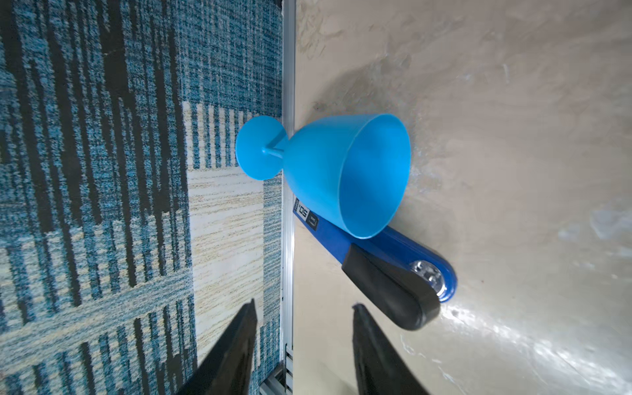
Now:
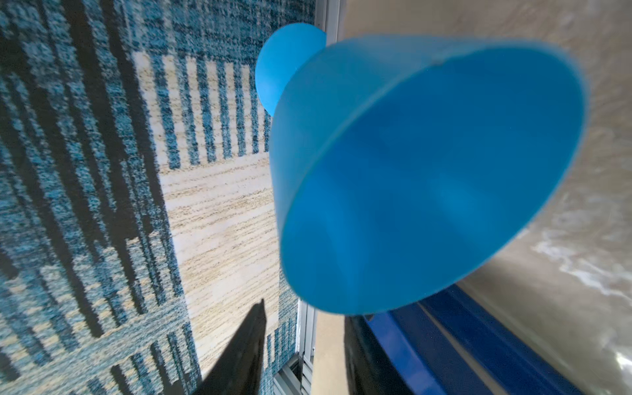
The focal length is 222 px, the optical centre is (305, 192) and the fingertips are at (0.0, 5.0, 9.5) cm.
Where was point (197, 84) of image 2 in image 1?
[213, 120]
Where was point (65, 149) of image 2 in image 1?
[142, 149]
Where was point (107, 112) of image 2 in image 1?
[165, 131]
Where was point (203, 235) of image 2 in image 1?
[209, 219]
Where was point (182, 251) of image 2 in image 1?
[195, 229]
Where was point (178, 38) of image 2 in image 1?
[205, 95]
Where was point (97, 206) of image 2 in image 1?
[150, 185]
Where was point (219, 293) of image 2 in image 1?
[217, 273]
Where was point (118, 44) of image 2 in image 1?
[176, 97]
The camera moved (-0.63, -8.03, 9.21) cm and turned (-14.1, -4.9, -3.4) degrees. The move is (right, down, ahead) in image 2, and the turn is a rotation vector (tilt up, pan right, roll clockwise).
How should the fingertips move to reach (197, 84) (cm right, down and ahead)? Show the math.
Match in image 1: (213, 120)
Lens distortion: small
Without the rotation = (213, 120) rotated by (14.1, 4.9, 3.4) degrees = (231, 51)
Parallax in x = 231 - 197 = 34 px
Pixels from centre = 231 - 305 = -74 px
Depth = (focal length × move right - pixels from centre × move ahead) / parallax = (222 × (-0.63) - (-74) × 9.21) / 34 = (-139.86 - (-681.54)) / 34 = 541.68 / 34 = 15.9 cm
Right of the camera ≈ -7.7 cm
Down from the camera ≈ -7.2 cm
Offset = (right, down, depth) - fingertips = (-7.7, -7.2, 15.9) - (0.0, 5.0, 9.5) = (-7.7, -12.2, 6.4) cm
If I closed now, would that point be between the fingertips? no
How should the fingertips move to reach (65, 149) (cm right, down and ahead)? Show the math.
Match in image 1: (142, 149)
Lens distortion: small
Without the rotation = (142, 149) rotated by (14.1, 4.9, 3.4) degrees = (162, 83)
Parallax in x = 162 - 65 = 97 px
Pixels from centre = 162 - 305 = -143 px
Depth = (focal length × move right - pixels from centre × move ahead) / parallax = (222 × (-0.63) - (-143) × 9.21) / 97 = (-139.86 - (-1317.03)) / 97 = 1177.17 / 97 = 12.1 cm
Right of the camera ≈ -13.1 cm
Down from the camera ≈ -2.2 cm
Offset = (right, down, depth) - fingertips = (-13.1, -2.2, 12.1) - (0.0, 5.0, 9.5) = (-13.1, -7.2, 2.6) cm
If I closed now, would that point be between the fingertips? no
